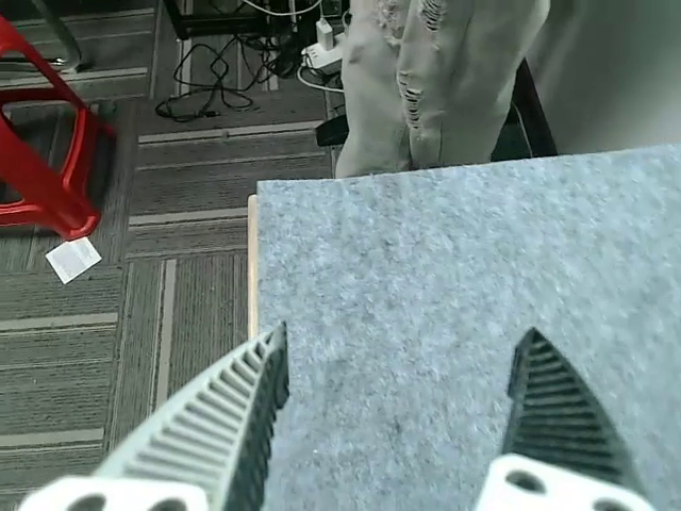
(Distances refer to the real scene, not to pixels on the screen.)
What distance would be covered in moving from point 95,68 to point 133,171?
40.4 cm

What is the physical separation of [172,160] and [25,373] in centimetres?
61.2

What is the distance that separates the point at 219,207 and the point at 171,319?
0.993 feet

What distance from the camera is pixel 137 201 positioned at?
1.241 meters

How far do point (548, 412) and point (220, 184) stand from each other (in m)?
1.221

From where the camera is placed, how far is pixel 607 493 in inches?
2.77

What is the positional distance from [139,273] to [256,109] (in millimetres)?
536

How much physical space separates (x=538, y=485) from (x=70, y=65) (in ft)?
5.584

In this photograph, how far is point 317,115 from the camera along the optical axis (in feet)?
4.304

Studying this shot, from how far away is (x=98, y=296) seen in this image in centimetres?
115.1

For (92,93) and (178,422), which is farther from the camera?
(92,93)

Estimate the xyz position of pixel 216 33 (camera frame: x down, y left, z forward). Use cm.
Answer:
(-64.4, 33.8, 143.6)

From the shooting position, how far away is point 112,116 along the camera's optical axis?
1329mm

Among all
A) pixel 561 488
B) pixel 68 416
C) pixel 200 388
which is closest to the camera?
pixel 561 488

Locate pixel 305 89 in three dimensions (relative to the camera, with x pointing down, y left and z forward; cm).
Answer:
(-44.6, 6.9, 133.8)

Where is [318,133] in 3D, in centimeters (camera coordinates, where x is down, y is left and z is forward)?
(-31.0, 3.2, 127.2)

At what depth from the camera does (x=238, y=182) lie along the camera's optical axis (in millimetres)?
1250

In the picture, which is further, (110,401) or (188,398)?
(110,401)

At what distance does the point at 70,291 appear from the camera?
45.68 inches

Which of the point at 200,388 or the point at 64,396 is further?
the point at 64,396

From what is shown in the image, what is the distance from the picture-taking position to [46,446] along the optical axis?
1046 millimetres

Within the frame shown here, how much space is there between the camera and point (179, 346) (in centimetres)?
110.6

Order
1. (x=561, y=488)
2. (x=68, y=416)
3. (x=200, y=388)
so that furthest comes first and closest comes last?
(x=68, y=416)
(x=200, y=388)
(x=561, y=488)
